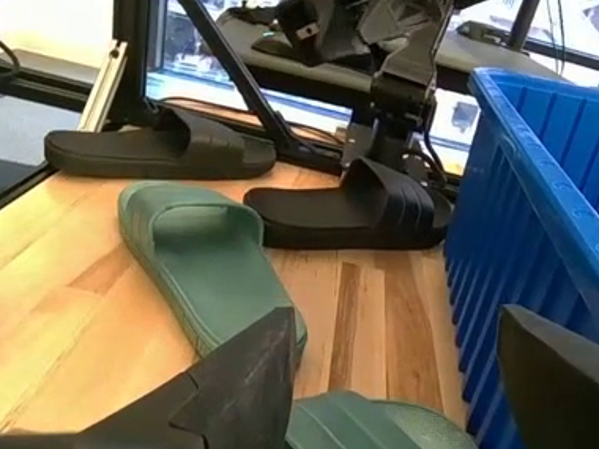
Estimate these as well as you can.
If I drew a straight line from the point at (35, 359) to the point at (114, 396), how long would it be?
a) 6cm
b) 15cm
c) 10cm
a
If I drew a straight line from the point at (134, 421) to the point at (595, 262), how long would it be?
a) 11cm
b) 17cm
c) 7cm
b
If I drew a straight line from the point at (560, 103) to the point at (546, 161), how long would it be?
a) 60cm
b) 30cm
b
Say the depth of the point at (114, 396).
a) 33cm
b) 64cm
c) 17cm
a
